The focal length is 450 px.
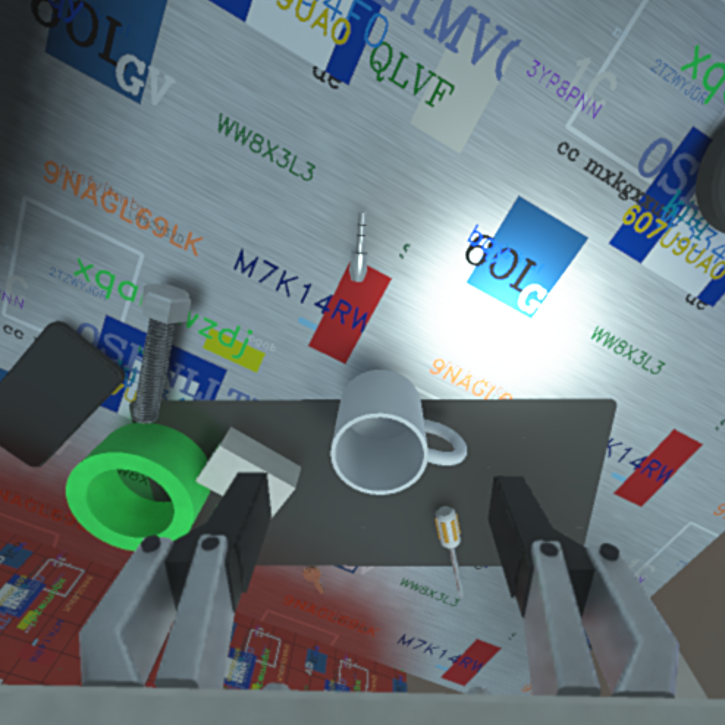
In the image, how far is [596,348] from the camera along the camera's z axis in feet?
1.225

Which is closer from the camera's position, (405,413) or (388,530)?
(405,413)

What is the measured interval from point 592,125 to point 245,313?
0.289m

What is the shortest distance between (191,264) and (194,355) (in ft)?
0.256

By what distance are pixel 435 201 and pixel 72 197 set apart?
0.881 ft

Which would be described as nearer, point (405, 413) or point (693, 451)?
point (405, 413)

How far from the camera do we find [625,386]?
0.386 metres

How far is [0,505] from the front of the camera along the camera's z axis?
47.0 centimetres

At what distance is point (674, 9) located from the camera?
28.4 cm

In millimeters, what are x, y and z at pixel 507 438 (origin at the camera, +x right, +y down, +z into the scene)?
(133, 70, 411)

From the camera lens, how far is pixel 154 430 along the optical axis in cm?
41.3

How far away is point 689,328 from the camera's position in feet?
1.189

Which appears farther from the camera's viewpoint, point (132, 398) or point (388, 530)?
point (388, 530)

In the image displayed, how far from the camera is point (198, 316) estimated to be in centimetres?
38.0

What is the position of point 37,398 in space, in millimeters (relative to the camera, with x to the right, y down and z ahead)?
(-285, 32, 408)

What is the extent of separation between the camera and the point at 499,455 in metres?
0.419

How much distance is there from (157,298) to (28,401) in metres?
0.178

